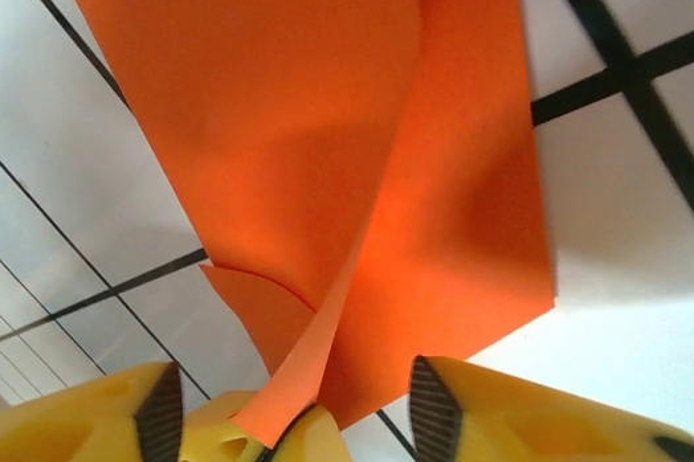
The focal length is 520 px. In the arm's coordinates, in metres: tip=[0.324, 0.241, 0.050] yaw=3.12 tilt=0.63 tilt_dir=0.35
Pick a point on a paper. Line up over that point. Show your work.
Paper: pixel (298, 68)
Where the gripper would land: (376, 272)
Gap right in the image: about -0.022 m
Gap up in the image: about 0.042 m
Image right, in the arm's axes = (cos(yaw), sin(yaw)) = (cos(3.12), sin(3.12)) = (-1.000, 0.022)
Image up, in the arm's axes = (-sin(yaw), cos(yaw)) = (-0.022, -1.000)
Move = gap right * image right + gap up * image up = -0.022 * (-1.000, 0.022) + 0.042 * (-0.022, -1.000) = (0.021, -0.042) m
New position = tip + move = (0.324, 0.241) + (0.021, -0.042) = (0.345, 0.199) m
Length of the move = sqrt(0.021^2 + (-0.042)^2) = 0.047 m
Lined up already (within 0.02 m)? 0.047 >= 0.02, so no
